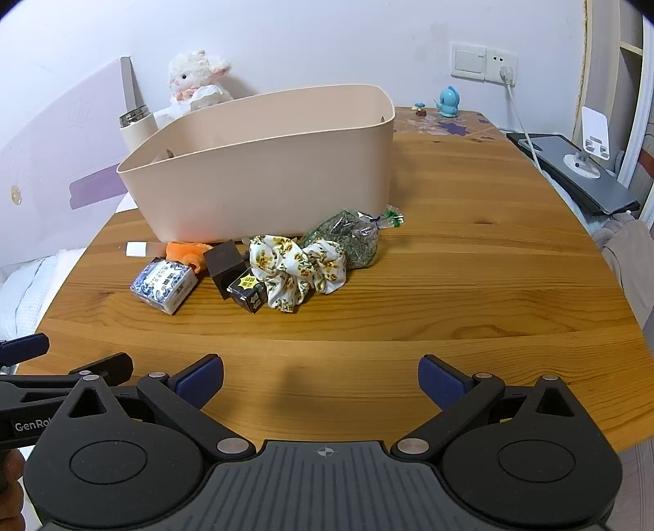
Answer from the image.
### How far does the blue figurine at 449,103 lie from the point of view of this shot? Tell me briefly.
0.538 m, roughly.

### Between the dark brown cube at 223,261 and the beige plastic bin at 261,170, what's the distance? Tell me briefly.
Roughly 0.087 m.

### Estimate depth: the dark brown cube at 223,261. Tell me briefly.
That's 0.263 m.

### camera to the beige plastic bin at 261,170 distance pls
Tell me briefly.
Its depth is about 0.245 m.

